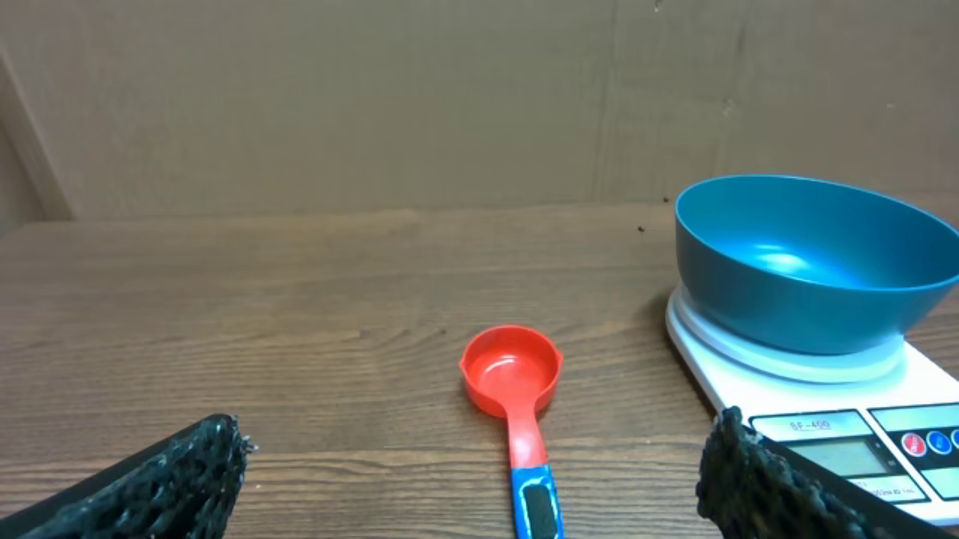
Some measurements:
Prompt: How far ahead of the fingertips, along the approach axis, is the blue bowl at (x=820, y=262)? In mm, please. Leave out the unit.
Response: 273

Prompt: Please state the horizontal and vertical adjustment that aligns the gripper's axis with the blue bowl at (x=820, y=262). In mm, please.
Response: right 267, then down 89

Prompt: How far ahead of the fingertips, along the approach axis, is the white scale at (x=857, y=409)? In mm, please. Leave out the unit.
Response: 150

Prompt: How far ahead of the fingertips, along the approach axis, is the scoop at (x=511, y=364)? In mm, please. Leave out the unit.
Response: 205

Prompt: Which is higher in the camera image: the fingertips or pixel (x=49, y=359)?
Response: pixel (x=49, y=359)

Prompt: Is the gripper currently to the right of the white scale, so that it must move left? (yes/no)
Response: no

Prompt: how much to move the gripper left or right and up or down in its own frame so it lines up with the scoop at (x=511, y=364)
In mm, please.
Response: right 21, then down 136

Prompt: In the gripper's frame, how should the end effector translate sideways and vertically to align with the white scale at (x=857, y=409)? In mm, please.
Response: right 224, then down 128

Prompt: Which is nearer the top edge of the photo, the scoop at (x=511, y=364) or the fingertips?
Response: the scoop at (x=511, y=364)

